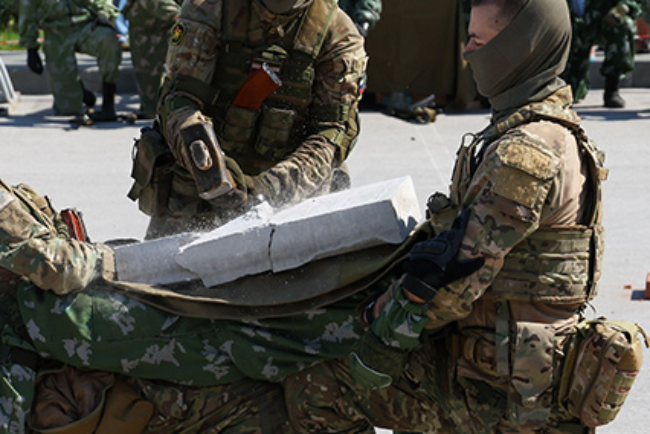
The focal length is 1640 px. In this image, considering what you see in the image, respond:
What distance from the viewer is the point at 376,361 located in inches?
162

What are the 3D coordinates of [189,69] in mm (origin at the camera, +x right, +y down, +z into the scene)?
(-455, -495, 5508)

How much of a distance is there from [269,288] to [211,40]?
4.34ft

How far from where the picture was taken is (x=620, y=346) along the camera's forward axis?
402cm

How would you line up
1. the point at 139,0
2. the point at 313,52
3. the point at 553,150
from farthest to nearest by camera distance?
the point at 139,0 → the point at 313,52 → the point at 553,150

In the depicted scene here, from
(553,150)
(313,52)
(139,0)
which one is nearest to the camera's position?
(553,150)

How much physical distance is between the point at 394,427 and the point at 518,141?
94 centimetres

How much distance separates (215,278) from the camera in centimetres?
448

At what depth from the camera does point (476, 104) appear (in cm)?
1396

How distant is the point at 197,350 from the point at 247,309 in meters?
0.18

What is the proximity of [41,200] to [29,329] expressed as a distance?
36cm

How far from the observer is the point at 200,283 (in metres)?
4.52

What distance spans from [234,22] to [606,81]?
28.8ft

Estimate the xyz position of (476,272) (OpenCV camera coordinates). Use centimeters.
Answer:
(37, 13, 398)

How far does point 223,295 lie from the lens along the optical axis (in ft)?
14.7

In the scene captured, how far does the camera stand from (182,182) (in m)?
5.57

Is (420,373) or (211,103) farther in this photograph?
(211,103)

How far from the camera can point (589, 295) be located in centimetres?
422

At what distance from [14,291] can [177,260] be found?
45 cm

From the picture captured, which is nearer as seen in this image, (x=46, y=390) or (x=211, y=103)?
(x=46, y=390)

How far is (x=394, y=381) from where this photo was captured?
14.2ft

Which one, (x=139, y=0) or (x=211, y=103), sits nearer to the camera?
(x=211, y=103)

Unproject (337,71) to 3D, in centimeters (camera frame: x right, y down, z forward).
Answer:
(4, -50, 560)
